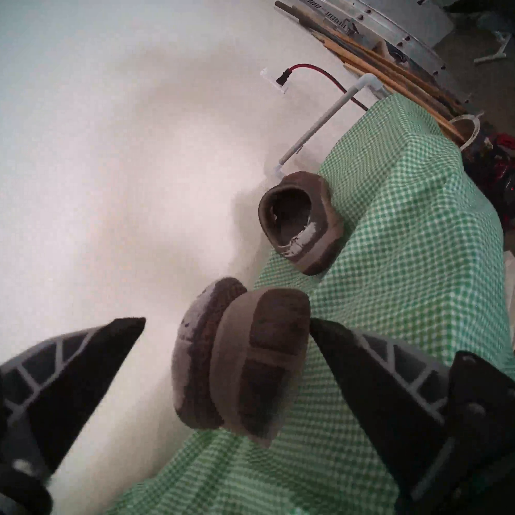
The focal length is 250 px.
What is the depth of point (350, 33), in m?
1.964
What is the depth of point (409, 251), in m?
0.196
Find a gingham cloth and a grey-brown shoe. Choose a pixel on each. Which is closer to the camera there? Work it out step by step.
Gingham cloth: at (417, 274), depth ≈ 17.9 cm
Grey-brown shoe: at (288, 220), depth ≈ 36.2 cm
Depths: 17.9 < 36.2
Closer: gingham cloth
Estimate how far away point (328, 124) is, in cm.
85.6
